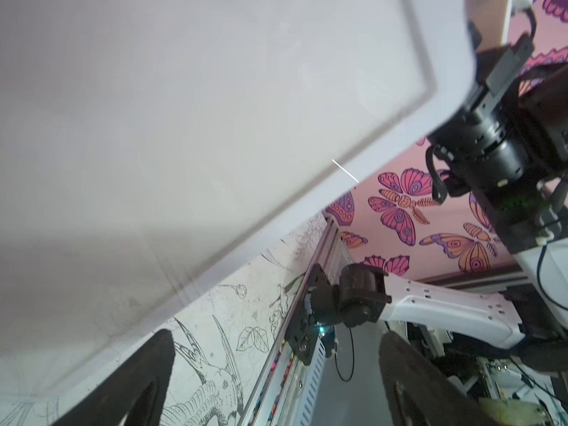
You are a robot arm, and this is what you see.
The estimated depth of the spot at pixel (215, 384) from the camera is 29 cm.
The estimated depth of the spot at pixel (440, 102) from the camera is 6 cm.
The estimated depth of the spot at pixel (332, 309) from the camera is 44 cm.
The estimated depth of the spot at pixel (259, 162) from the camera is 7 cm.
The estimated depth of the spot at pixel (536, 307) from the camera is 38 cm.
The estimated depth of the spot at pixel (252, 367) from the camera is 34 cm.
